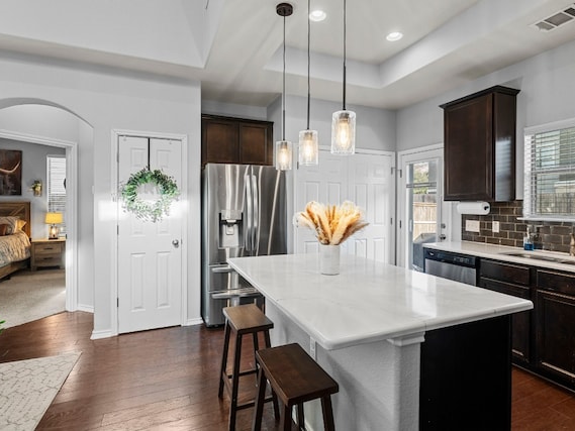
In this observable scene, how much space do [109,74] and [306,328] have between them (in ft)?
11.8

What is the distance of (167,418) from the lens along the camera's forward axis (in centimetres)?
224

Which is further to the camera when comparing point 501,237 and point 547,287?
point 501,237

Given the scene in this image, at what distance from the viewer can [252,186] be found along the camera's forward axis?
4.02m

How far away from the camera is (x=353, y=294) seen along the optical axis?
1.64 m

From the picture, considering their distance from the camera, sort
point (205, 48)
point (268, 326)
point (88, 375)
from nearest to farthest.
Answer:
point (268, 326), point (88, 375), point (205, 48)

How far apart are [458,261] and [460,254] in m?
0.07

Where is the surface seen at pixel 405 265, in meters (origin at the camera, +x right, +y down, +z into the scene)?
(1.70, 0.73, 4.83)

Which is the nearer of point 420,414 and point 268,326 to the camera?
point 420,414

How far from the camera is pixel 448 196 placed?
3.75 metres

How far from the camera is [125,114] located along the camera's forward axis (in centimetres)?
369

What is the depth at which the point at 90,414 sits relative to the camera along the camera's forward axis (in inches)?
90.7

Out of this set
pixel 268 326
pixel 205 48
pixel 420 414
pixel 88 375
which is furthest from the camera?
pixel 205 48

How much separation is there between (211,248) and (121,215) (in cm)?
100

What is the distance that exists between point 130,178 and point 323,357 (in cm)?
287

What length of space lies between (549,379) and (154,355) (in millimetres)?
3299

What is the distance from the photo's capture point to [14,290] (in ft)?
18.0

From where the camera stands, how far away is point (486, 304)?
4.71ft

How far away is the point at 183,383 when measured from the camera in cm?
267

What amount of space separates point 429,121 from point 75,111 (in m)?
4.16

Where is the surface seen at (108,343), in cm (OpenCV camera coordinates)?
(-178, 128, 346)

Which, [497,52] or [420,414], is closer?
[420,414]

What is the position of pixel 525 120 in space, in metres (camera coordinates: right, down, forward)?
(2.35, -0.93, 3.27)
